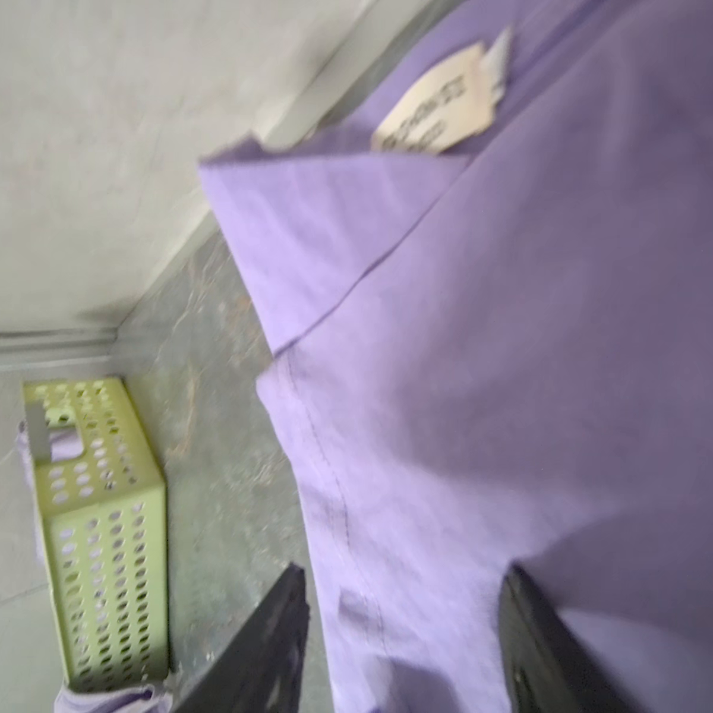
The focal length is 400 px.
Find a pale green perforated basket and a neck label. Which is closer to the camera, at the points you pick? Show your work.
Pale green perforated basket: pixel (107, 524), depth ≈ 32.1 cm
Neck label: pixel (439, 104), depth ≈ 9.5 cm
Depths: 9.5 < 32.1
Closer: neck label
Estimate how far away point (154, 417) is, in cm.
35.5
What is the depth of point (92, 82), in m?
0.145
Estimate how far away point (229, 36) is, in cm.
13.6
